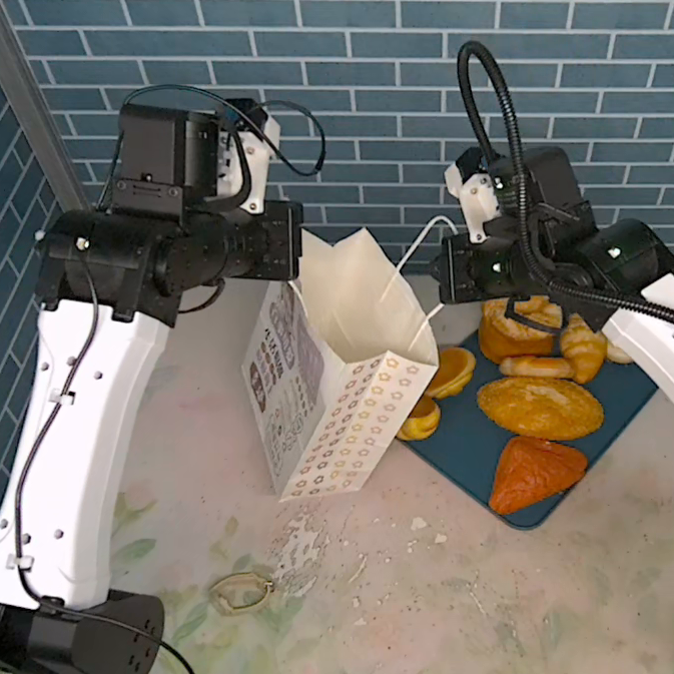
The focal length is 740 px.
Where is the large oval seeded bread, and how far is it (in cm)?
(510, 404), 101.8 cm
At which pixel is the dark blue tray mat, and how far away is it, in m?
(506, 442), 1.016 m
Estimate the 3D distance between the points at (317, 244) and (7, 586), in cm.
49.7
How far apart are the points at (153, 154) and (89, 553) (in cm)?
25.9
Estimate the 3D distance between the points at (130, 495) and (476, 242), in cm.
60.8
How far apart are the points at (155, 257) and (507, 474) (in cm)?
61.5
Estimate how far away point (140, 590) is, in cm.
91.1
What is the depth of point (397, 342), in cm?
88.5
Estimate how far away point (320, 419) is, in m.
0.783
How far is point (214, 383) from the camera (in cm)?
111.4
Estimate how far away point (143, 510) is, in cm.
97.1
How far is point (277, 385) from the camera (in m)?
0.910
